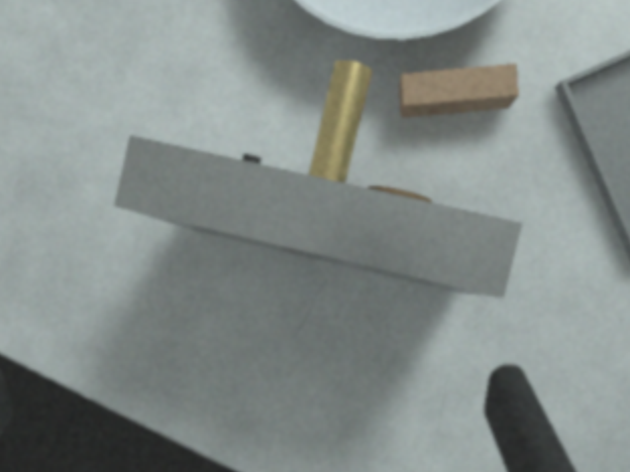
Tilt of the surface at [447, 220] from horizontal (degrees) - 0°
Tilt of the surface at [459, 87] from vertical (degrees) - 90°
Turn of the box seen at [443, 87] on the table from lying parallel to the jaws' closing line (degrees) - 4°
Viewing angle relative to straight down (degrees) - 6°
